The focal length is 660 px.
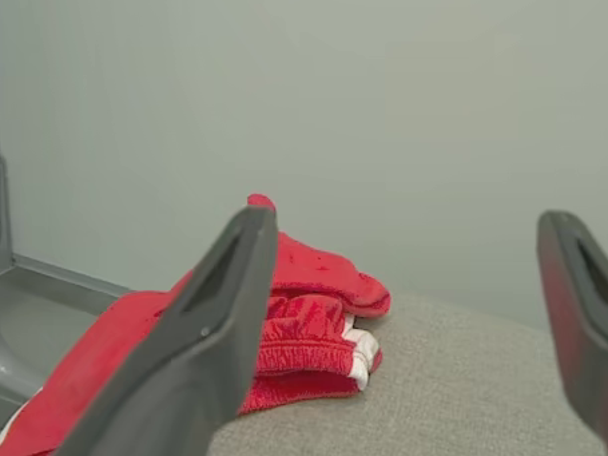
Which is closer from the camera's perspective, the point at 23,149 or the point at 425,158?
the point at 425,158

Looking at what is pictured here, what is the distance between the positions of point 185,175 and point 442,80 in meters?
0.383

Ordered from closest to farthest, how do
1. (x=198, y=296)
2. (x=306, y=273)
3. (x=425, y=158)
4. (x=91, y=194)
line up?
1. (x=198, y=296)
2. (x=306, y=273)
3. (x=425, y=158)
4. (x=91, y=194)

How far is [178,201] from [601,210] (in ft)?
1.825

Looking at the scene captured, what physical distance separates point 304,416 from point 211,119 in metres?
0.558

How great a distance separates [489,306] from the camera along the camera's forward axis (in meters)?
0.790

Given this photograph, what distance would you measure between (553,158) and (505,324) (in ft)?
0.965

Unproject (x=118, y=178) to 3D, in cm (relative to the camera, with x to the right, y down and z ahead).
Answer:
(-25.9, -7.1, 95.5)

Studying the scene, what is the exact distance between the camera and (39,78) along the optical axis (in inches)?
37.19

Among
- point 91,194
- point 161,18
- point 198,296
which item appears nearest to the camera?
point 198,296

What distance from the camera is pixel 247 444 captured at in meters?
0.352

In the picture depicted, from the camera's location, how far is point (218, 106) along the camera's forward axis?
84.7 cm

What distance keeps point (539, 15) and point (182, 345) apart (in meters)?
0.666

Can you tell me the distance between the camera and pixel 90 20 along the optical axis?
34.48 inches

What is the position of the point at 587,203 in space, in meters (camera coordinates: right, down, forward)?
(0.315, -0.026, 0.692)

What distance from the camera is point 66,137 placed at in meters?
0.965

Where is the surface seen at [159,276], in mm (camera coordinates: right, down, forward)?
(-207, 70, 988)

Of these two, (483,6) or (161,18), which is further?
(161,18)

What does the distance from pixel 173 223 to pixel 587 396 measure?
0.894 metres

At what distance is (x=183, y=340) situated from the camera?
8.1cm

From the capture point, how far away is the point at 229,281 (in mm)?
90

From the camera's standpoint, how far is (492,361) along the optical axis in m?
0.427

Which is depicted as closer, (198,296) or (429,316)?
(198,296)
